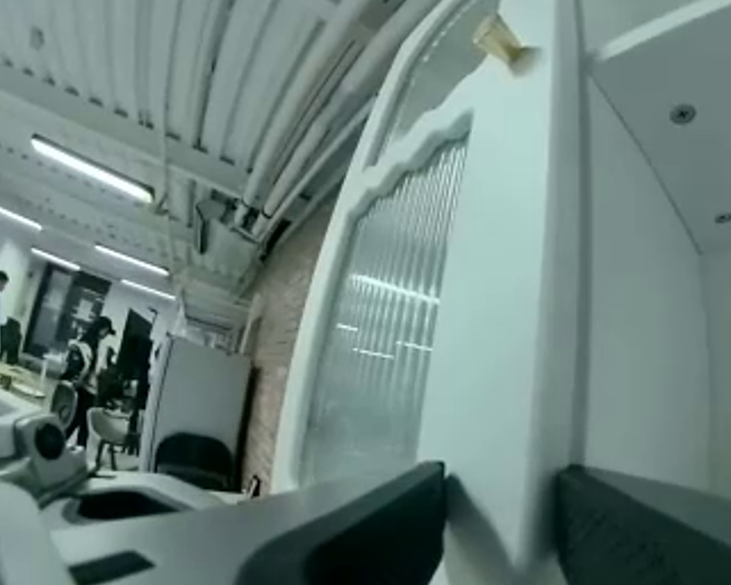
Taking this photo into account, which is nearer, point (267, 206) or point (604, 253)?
point (604, 253)

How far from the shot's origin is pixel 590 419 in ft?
0.300

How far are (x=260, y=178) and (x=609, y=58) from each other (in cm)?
223.0

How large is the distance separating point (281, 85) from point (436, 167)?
83.71 inches

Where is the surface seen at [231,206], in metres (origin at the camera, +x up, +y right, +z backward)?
(0.814, -1.320, -3.467)

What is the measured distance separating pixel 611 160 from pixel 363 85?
139.9 cm

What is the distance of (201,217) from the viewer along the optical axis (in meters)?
3.325

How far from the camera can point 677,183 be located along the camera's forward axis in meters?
0.166

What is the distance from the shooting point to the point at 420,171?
0.717ft

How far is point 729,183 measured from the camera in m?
0.142

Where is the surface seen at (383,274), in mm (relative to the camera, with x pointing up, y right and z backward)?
(12, 11, -223)

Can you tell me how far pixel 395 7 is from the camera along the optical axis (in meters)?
1.282

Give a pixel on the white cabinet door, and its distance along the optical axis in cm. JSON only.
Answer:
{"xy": [540, 301], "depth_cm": 9.5}

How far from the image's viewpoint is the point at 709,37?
3.31 inches

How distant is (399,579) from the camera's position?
73 millimetres

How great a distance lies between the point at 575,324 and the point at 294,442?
22.9 cm

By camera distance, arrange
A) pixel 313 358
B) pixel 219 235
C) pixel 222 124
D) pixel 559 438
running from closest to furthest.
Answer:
pixel 559 438 → pixel 313 358 → pixel 222 124 → pixel 219 235

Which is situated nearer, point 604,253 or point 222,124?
point 604,253
